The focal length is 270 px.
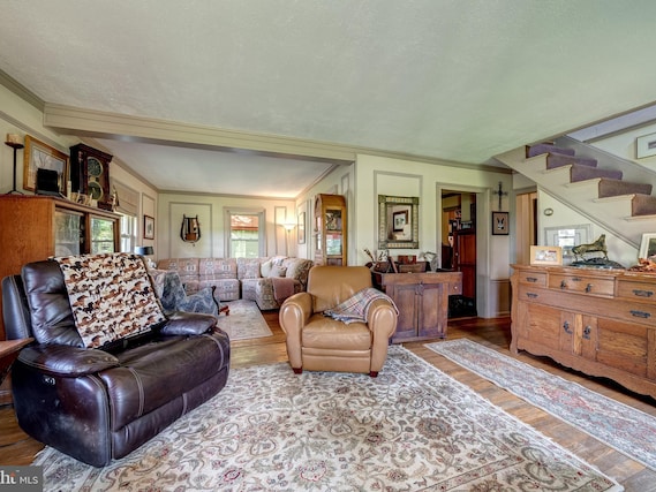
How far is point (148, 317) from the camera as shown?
2.13 m

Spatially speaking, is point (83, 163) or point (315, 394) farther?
point (83, 163)

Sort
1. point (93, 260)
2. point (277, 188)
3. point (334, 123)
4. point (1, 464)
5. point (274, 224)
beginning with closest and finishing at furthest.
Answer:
point (1, 464)
point (93, 260)
point (334, 123)
point (277, 188)
point (274, 224)

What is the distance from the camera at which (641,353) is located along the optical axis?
198 cm

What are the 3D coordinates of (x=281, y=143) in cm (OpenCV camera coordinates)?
(-56, -125, 332)

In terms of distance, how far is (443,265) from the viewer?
6.00 meters

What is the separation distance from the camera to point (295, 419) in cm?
181

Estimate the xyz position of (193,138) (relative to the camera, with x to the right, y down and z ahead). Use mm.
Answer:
(-1478, -1177, 2994)

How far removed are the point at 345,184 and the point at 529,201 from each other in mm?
3220

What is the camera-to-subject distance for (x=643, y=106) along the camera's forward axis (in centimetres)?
237

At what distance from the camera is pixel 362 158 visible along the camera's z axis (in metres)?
3.71

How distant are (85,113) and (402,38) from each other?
9.81 ft

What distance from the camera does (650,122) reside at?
264 centimetres

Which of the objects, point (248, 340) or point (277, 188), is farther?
point (277, 188)

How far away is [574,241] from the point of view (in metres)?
3.15

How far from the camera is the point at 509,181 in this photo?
4.48 meters

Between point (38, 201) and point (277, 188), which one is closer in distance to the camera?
point (38, 201)

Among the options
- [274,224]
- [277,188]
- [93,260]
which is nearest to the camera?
[93,260]

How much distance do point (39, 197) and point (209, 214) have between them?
4735 mm

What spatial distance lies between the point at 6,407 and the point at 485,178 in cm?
590

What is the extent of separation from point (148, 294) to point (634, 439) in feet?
11.3

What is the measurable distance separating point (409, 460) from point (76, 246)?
3.36m

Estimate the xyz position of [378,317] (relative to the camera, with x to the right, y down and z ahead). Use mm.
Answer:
(445, 624, 2355)
